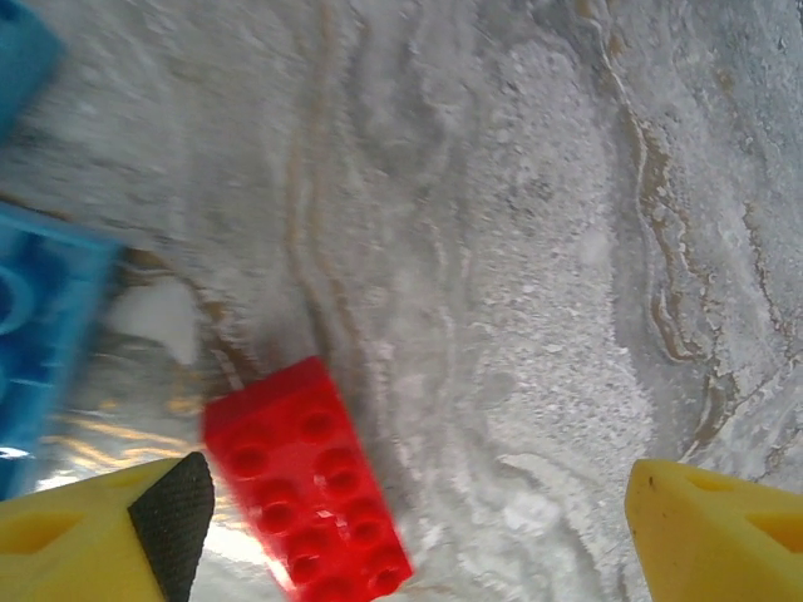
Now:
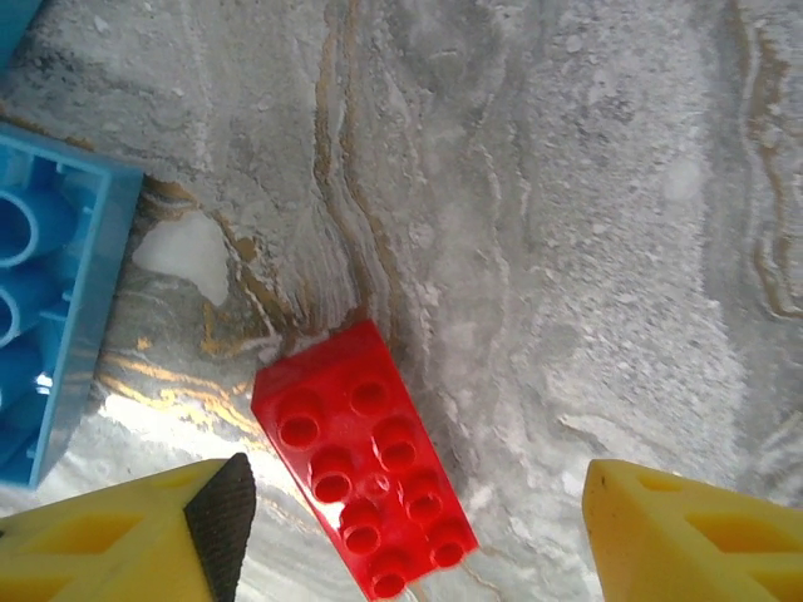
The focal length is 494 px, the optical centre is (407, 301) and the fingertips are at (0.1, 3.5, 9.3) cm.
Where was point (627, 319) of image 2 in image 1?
[554, 366]
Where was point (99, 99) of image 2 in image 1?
[79, 175]
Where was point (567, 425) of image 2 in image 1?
[506, 464]
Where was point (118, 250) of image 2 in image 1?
[89, 314]
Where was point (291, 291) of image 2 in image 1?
[256, 350]
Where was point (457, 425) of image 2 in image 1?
[408, 469]
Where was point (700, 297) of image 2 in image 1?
[612, 345]
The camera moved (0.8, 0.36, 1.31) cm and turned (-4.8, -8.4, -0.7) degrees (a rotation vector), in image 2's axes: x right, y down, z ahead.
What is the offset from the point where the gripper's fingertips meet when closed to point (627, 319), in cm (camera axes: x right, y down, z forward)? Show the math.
Same point in image 1: (554, 366)
Lens distortion: small
With the camera's turn undone = (554, 366) rotated by (4.8, 8.4, 0.7) degrees = (635, 329)
Shift in y = 329 - 319 = 10 px
Pixels from centre = 329 - 301 = 28 px
Depth = (focal length * move down - pixels from centre * move ahead) / shift = (494 * 0.36 - 28 * 1.31) / 10 = (177.84 - 36.68) / 10 = 141.16 / 10 = 14.1 cm
Right of the camera = (x - centre x) * depth / focal length = (627 - 407) * 14.1 / 494 = 6.3 cm
Down from the camera = (y - centre y) * depth / focal length = (319 - 301) * 14.1 / 494 = 0.5 cm
From the fingertips = (right, down, depth) - fingertips = (6.3, 0.5, 14.1) - (0.1, 3.5, 9.3) = (6.2, -3.0, 4.8) cm
Would the fingertips close on that exact spot? no
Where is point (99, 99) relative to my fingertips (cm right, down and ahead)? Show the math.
Same point in image 1: (79, 175)
Lens distortion: small
With the camera's turn undone = (79, 175) rotated by (4.8, 8.4, 0.7) degrees = (170, 139)
Shift in x = 170 - 99 = 71 px
Pixels from centre = 170 - 407 = -237 px
Depth = (focal length * move right - pixels from centre * move ahead) / shift = (494 * 0.8 - (-237) * 1.31) / 71 = (395.2 - (-310.47)) / 71 = 705.67 / 71 = 9.9 cm
Right of the camera = (x - centre x) * depth / focal length = (99 - 407) * 9.9 / 494 = -6.2 cm
Down from the camera = (y - centre y) * depth / focal length = (99 - 301) * 9.9 / 494 = -4.0 cm
From the fingertips = (right, down, depth) - fingertips = (-6.2, -4.0, 9.9) - (0.1, 3.5, 9.3) = (-6.3, -7.5, 0.6) cm
Would the fingertips close on that exact spot? no
